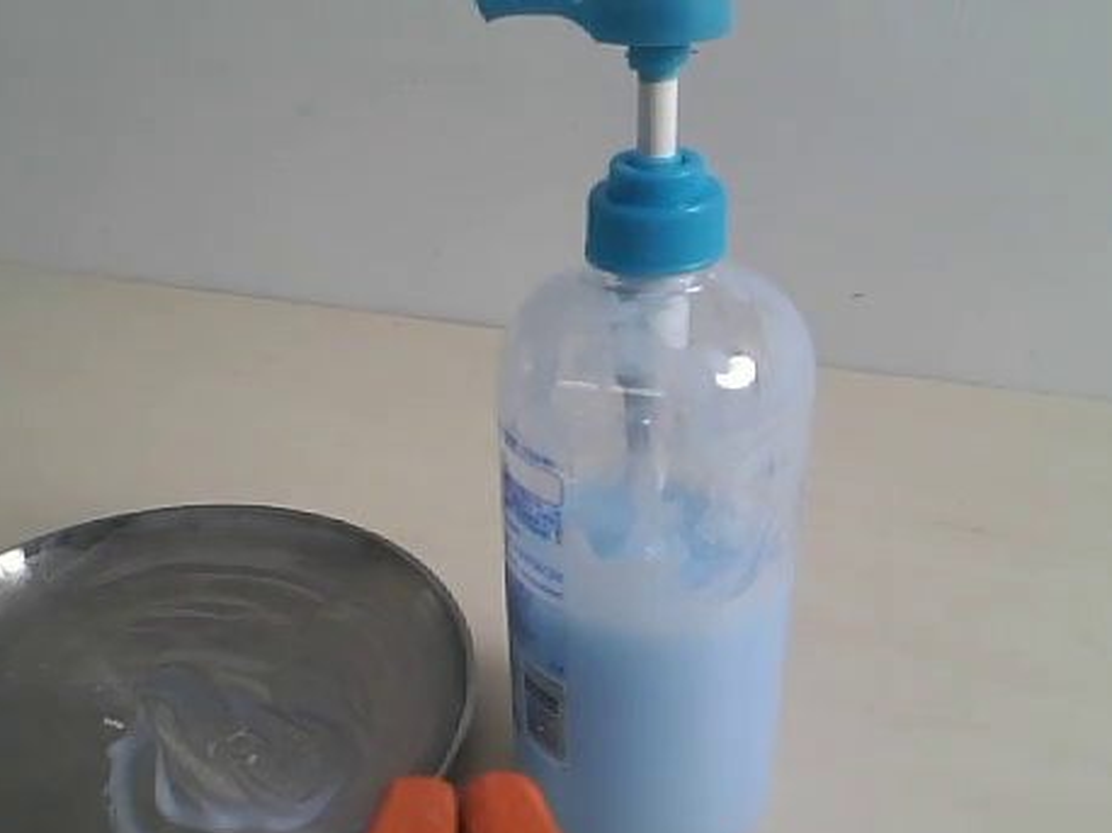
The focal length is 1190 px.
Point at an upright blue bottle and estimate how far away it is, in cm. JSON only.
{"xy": [651, 557], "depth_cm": 32.2}
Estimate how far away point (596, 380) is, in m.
0.309
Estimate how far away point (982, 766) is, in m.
0.420
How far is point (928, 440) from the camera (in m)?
0.603
